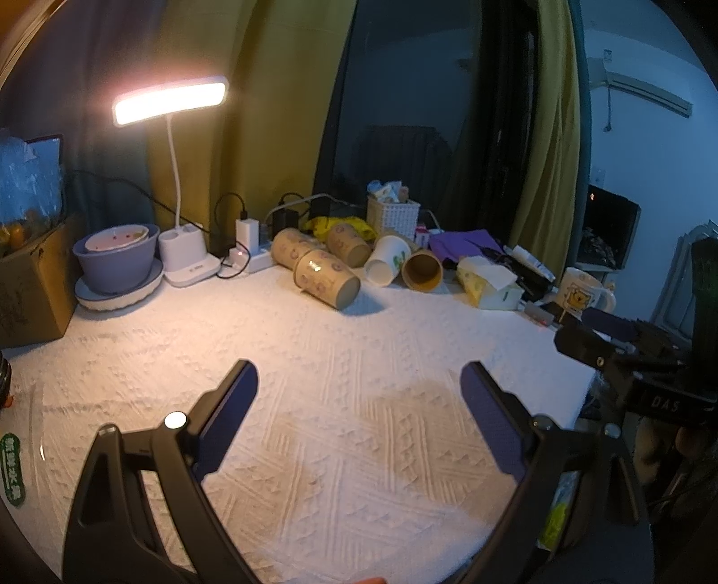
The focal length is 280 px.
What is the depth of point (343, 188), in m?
0.666
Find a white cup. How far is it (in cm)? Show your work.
Location: (382, 266)
Edge pixels: (373, 252), (400, 269)
Span in the image = √((400 - 373)² + (269 - 252)²) = 32 px
Actual span ≈ 5.5 cm
Distance = focal length · actual span / span in the image = 280 · 5.5 / 32 = 48.1 cm
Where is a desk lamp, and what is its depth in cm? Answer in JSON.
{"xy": [188, 262], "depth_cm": 42.1}
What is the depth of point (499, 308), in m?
0.436
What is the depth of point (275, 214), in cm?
51.3
